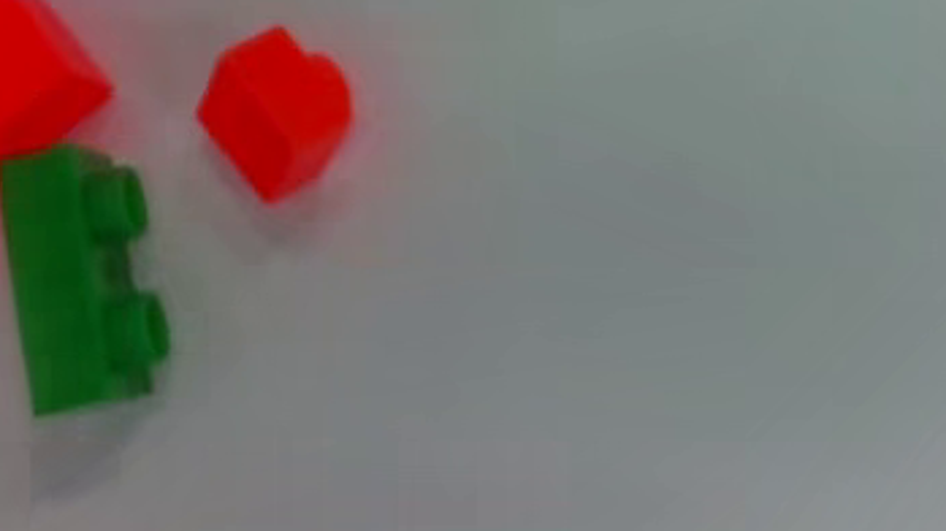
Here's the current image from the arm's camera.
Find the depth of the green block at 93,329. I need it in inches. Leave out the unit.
7.6
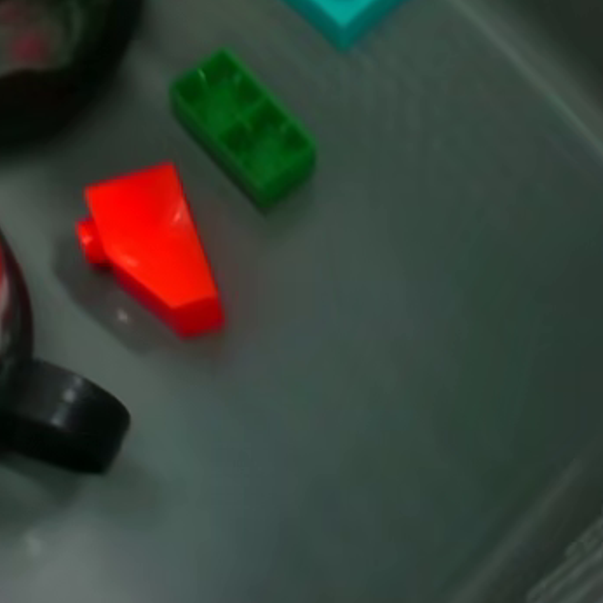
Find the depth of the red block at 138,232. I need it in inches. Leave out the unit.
8.5
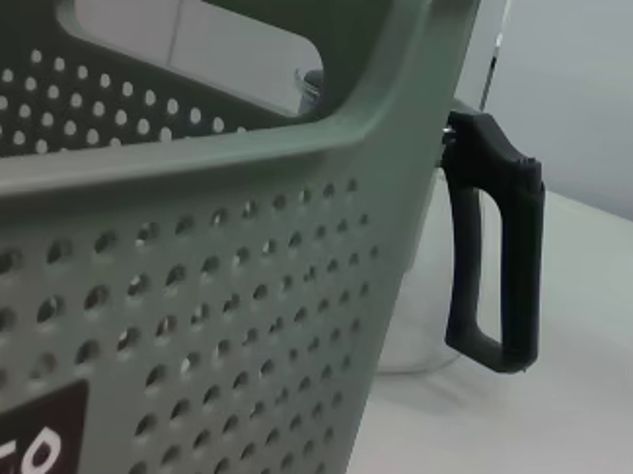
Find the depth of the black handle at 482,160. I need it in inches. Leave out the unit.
19.3
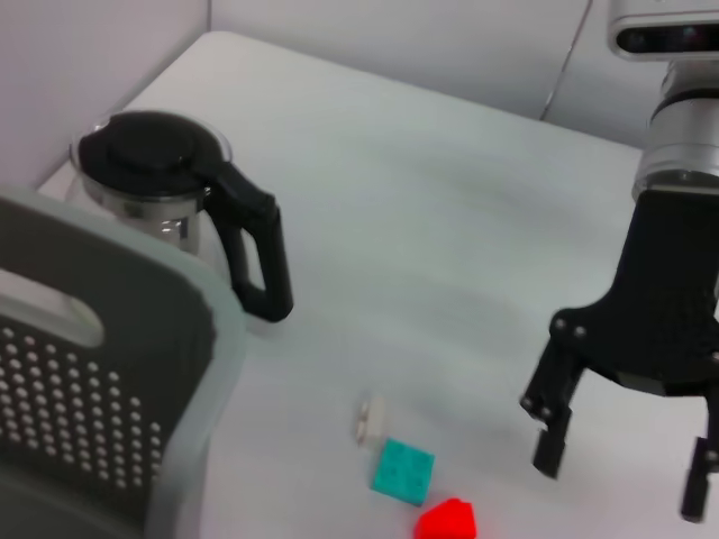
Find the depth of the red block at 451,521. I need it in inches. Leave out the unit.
14.7
